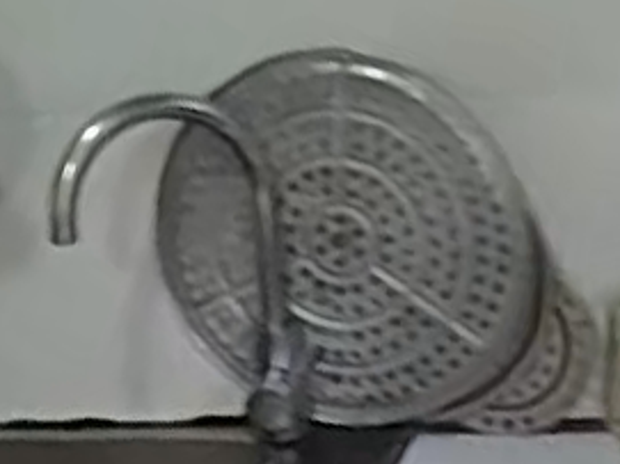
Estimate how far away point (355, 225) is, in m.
1.209
